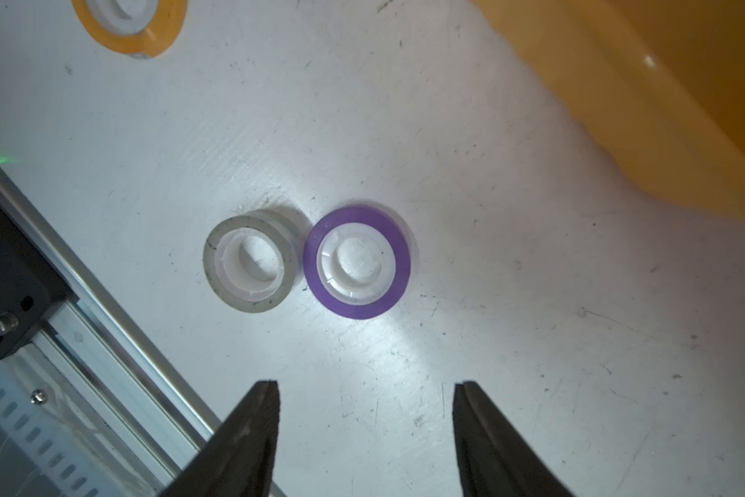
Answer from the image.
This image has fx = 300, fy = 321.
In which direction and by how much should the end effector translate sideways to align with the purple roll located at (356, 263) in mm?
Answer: Approximately 11 mm left.
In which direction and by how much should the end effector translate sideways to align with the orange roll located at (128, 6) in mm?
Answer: Approximately 121 mm left.
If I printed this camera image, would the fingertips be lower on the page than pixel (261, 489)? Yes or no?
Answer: No.
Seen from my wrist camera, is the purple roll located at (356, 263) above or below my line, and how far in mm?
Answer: 3 mm up.
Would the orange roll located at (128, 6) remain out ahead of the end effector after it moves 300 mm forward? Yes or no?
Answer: no
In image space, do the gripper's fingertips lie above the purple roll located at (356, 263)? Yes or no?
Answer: No.
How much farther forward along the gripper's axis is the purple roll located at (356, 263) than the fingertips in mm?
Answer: 70 mm more.
